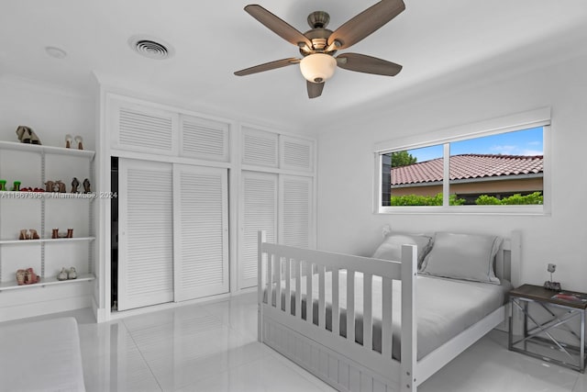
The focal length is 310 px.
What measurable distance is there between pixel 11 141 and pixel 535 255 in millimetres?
4819

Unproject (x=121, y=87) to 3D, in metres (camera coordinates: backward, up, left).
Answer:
(-2.98, 1.05, 1.67)

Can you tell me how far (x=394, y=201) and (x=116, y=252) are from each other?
10.5 feet

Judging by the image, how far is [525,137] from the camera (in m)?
2.76

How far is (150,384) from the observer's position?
189 cm

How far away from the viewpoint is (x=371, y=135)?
3.90m

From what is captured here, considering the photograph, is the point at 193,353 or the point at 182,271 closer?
the point at 193,353

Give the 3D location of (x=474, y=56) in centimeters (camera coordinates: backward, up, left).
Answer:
(-245, 112, -145)

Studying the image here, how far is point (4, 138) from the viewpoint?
297cm

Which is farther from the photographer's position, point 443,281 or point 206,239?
point 206,239

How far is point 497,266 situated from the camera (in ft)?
9.04

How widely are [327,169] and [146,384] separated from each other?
335cm

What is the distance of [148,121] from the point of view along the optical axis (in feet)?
10.4

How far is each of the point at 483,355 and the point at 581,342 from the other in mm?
596

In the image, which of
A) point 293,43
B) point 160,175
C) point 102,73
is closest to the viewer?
point 293,43

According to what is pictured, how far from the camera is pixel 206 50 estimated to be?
238 centimetres

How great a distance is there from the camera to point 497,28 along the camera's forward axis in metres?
2.08

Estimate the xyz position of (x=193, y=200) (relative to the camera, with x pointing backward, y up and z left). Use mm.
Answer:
(-3484, -52, 1133)

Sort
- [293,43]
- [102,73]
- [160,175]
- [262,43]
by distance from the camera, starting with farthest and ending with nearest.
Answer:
[160,175], [102,73], [262,43], [293,43]

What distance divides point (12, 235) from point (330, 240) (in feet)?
11.8

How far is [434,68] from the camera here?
267cm

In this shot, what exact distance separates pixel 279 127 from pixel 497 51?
2.60 meters

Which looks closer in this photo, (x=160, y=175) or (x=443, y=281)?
(x=443, y=281)
